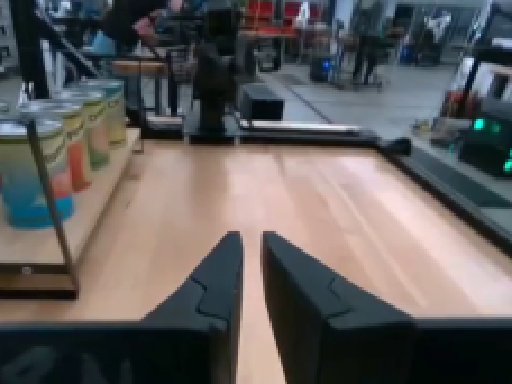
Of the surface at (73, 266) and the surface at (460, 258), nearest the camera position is the surface at (73, 266).
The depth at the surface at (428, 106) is 478.8 centimeters.
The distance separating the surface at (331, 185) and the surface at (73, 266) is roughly 42.8 centimeters.
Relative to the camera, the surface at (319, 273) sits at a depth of 7.7 centimeters.
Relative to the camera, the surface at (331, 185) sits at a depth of 59.8 centimeters.
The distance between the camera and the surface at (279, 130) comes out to 83.0 centimeters.
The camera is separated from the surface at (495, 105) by 346.6 centimeters.
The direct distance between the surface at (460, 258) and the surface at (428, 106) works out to 494.6 centimeters.
